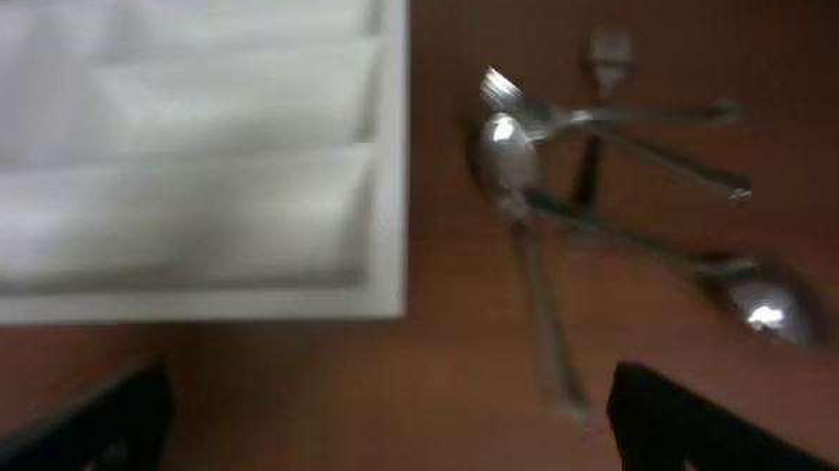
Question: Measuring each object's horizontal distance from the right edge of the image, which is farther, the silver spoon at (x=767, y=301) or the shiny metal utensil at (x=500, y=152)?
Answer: The shiny metal utensil

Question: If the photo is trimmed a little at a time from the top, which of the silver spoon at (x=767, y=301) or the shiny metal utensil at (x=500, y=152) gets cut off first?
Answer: The shiny metal utensil

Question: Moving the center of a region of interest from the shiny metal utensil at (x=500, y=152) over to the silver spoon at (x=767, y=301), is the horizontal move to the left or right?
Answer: Right

